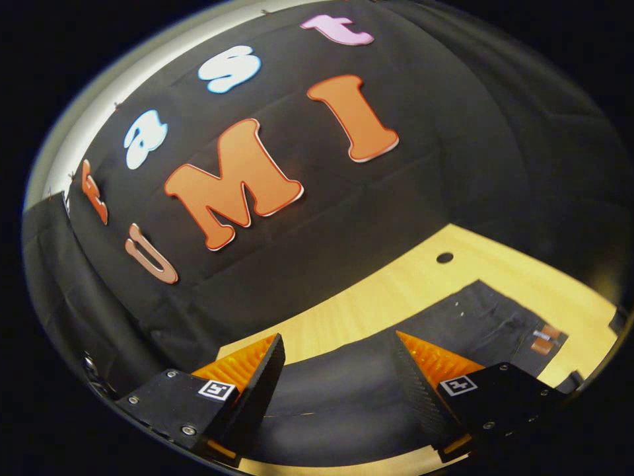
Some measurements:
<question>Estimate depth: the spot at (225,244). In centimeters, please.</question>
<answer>57.8 centimeters</answer>
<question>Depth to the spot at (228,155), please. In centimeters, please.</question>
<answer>47.5 centimeters</answer>
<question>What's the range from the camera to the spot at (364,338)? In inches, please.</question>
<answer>16.8 inches</answer>
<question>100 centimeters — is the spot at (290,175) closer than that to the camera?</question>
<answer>Yep</answer>
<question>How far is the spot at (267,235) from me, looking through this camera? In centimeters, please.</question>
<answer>57.9 centimeters</answer>
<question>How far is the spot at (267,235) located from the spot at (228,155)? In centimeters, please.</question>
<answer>27.3 centimeters</answer>
